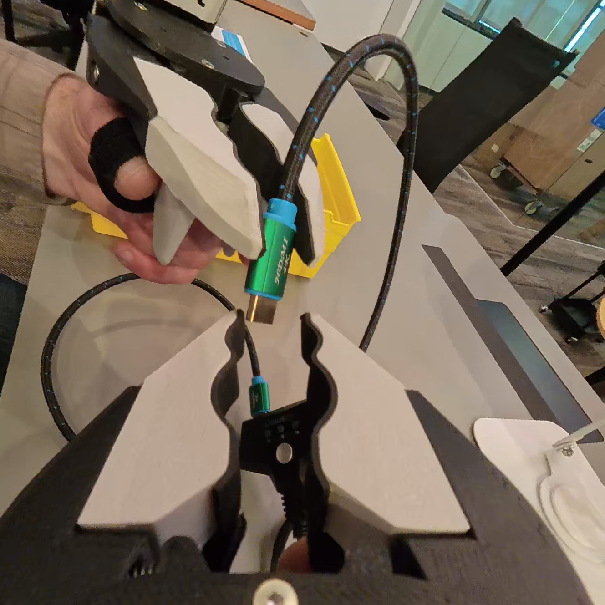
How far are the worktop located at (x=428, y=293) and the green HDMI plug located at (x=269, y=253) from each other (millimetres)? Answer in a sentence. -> I get 512 mm.
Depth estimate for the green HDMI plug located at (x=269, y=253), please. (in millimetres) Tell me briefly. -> Estimated at 124 mm.
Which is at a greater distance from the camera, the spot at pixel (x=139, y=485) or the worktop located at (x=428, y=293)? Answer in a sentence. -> I'd go with the worktop located at (x=428, y=293).
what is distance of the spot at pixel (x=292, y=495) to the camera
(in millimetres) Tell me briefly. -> Depth: 239 mm.
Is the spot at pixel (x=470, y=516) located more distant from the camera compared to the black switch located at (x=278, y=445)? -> No
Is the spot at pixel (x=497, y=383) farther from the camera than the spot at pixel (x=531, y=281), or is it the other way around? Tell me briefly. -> Farther: the spot at pixel (x=531, y=281)
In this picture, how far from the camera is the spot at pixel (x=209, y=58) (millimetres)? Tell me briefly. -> Roughly 182 mm.
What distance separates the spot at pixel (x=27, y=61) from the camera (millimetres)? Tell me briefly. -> Roughly 218 mm from the viewpoint.
